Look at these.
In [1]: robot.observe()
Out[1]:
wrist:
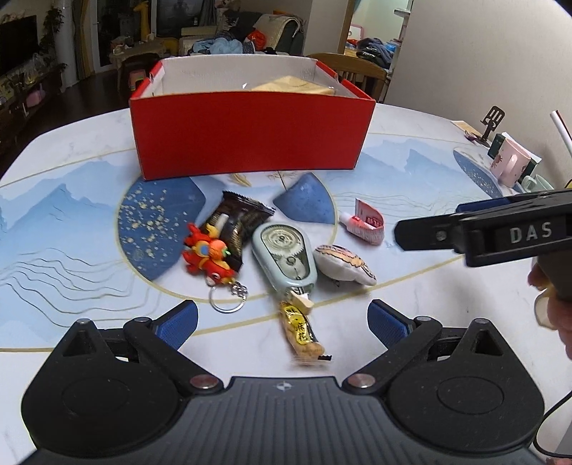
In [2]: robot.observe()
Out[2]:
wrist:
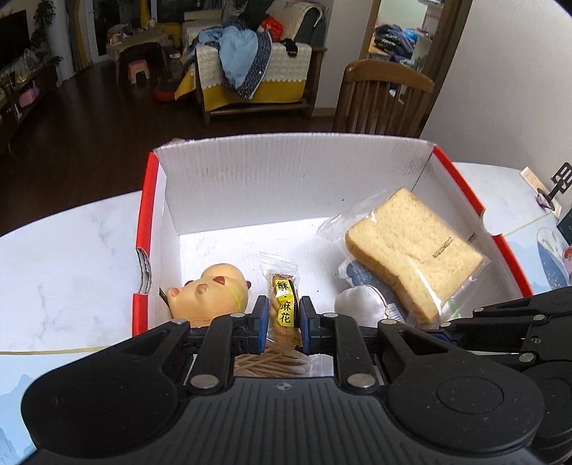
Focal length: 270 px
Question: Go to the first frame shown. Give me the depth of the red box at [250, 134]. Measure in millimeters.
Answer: The red box at [250, 134] is at a depth of 279 mm.

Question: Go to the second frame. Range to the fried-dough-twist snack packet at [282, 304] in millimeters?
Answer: The camera depth at the fried-dough-twist snack packet at [282, 304] is 145 mm.

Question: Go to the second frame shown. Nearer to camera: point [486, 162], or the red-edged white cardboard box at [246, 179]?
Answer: Between point [486, 162] and the red-edged white cardboard box at [246, 179], the one closer to the camera is the red-edged white cardboard box at [246, 179].

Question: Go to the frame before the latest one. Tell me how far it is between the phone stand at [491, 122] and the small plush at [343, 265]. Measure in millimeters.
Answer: The distance from the phone stand at [491, 122] to the small plush at [343, 265] is 797 mm.

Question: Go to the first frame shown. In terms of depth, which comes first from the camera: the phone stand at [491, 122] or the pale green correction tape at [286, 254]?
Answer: Depth-wise, of the phone stand at [491, 122] and the pale green correction tape at [286, 254], the nearer is the pale green correction tape.

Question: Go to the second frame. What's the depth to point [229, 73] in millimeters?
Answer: In camera coordinates, point [229, 73] has a depth of 1241 mm.

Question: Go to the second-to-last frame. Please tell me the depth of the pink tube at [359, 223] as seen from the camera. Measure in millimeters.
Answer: The depth of the pink tube at [359, 223] is 260 mm.

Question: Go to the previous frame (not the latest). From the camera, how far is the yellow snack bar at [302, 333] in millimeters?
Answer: The distance between the camera and the yellow snack bar at [302, 333] comes out to 182 mm.

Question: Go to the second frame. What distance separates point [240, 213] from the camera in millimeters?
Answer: The distance between the camera and point [240, 213] comes out to 263 mm.

